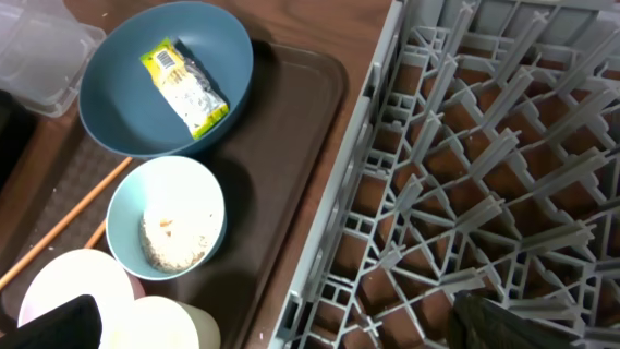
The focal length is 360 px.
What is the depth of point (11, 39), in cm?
37.1
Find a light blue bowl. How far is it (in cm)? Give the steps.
Location: (170, 183)
Edges: (109, 246), (221, 190)
Span in pixels = sqrt((221 - 109)**2 + (246 - 190)**2) = 125 px
True span ~ 11.8 cm
Depth = focal length * true span / span in pixels = 360 * 11.8 / 125 = 34.0 cm
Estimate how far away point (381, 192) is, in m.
0.34
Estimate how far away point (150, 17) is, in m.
0.42
